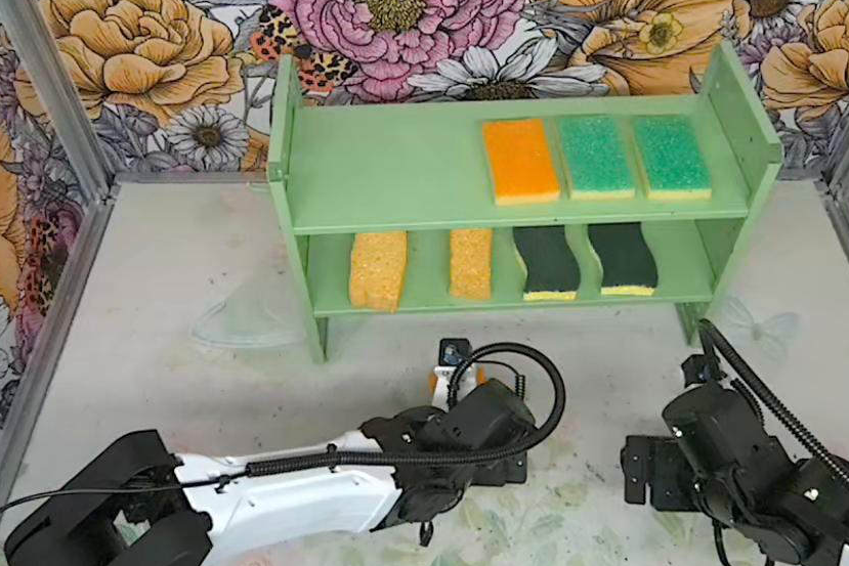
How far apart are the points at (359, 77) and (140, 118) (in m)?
0.356
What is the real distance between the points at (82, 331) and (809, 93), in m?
1.109
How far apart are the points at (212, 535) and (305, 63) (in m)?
0.795
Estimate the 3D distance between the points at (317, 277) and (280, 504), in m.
0.456
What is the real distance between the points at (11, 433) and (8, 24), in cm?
53.7
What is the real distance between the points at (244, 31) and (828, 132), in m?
0.913
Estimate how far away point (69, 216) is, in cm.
121.1
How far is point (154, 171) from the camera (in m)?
1.292
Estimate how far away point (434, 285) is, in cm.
94.0
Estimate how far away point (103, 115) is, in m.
1.198
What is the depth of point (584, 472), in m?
0.925
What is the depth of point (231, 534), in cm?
48.6
